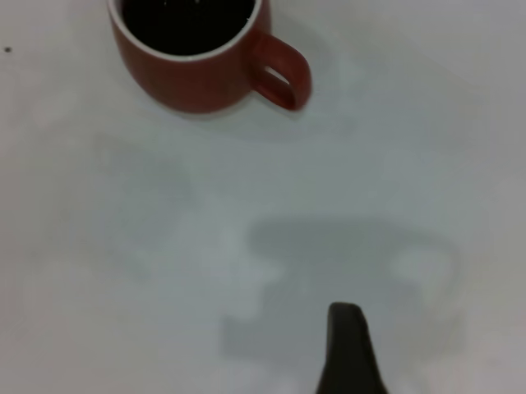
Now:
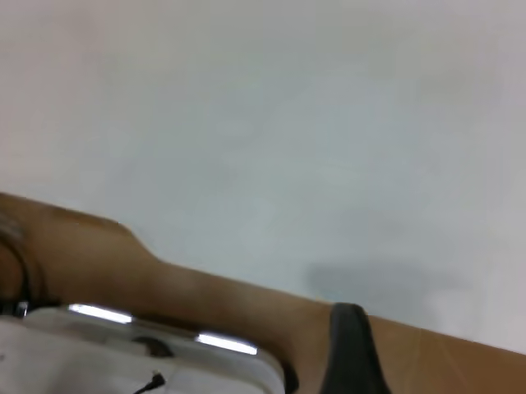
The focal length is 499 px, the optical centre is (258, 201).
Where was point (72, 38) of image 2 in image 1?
out of view
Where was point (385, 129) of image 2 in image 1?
[295, 377]
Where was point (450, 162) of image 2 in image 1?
out of view
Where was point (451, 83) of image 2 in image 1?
[392, 336]
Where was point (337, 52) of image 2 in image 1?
[259, 258]
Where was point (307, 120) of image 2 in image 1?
[198, 341]
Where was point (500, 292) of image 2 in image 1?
out of view
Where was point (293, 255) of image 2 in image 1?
out of view
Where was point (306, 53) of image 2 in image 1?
[218, 250]
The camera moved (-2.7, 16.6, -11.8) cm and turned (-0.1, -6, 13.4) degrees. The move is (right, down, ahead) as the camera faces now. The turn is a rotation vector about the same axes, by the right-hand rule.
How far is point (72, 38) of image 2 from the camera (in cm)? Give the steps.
Same point in image 1: out of view, so can't triangulate
Estimated depth ≈ 46.4 cm
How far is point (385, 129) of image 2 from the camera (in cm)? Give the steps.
Same point in image 1: (295, 377)
Lens distortion: small
With the camera's turn undone = (295, 377) rotated by (0.1, 6, -13.4) degrees = (388, 359)
Shift in y = 359 − 129 = 230 px
Pixels from centre = 359 − 201 = 158 px
Depth = (focal length × move down − pixels from centre × move ahead) ÷ shift = (499 × 16.6 − 158 × (-11.8)) ÷ 230 = (8283.4 − (-1864.4)) ÷ 230 = 10147.8 ÷ 230 = 44.1 cm
